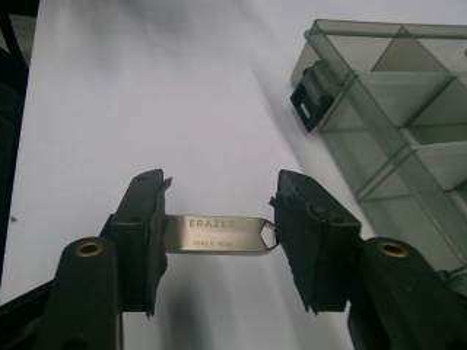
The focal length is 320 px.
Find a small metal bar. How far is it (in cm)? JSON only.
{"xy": [197, 235], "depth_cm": 9.0}
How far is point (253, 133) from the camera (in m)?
0.182
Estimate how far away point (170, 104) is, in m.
0.187
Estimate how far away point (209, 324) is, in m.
0.118
